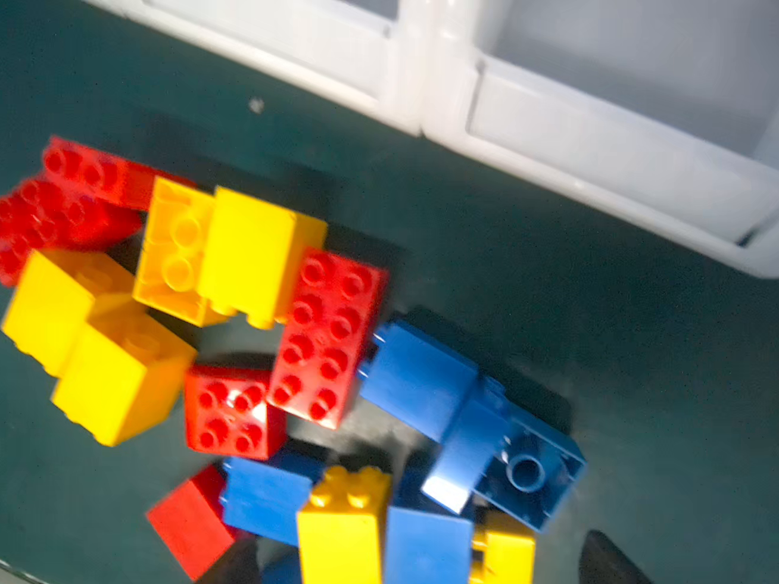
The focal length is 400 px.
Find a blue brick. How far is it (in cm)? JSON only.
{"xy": [427, 562], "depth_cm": 15.4}
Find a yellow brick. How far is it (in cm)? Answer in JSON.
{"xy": [339, 556], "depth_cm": 15.8}
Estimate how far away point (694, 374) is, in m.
0.159
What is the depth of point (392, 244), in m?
0.172
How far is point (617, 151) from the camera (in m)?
0.119
